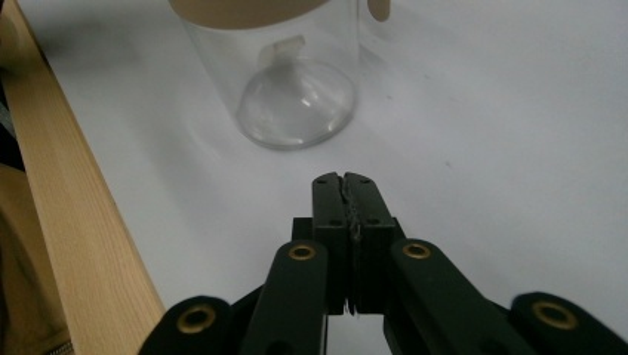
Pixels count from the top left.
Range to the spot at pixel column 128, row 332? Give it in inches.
5.9 inches.
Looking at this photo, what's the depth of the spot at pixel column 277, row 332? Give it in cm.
4.9 centimetres.
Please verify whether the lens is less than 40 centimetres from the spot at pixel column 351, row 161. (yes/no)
Yes.
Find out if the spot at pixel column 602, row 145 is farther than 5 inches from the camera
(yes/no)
Yes.
